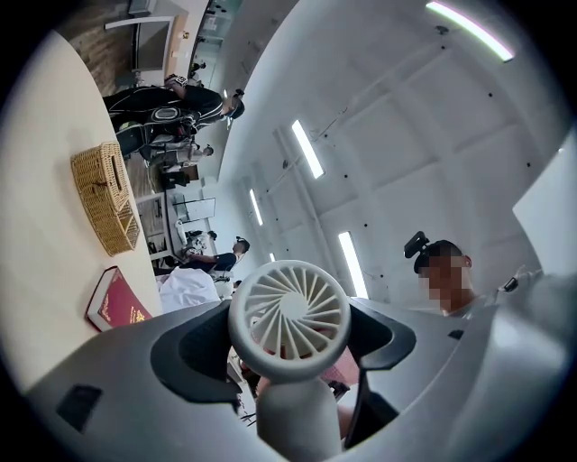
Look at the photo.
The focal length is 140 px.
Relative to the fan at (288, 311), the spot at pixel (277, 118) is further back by 3.02 m.
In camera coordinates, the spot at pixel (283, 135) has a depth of 3.36 m.
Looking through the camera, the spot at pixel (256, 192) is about 5.10 m away.
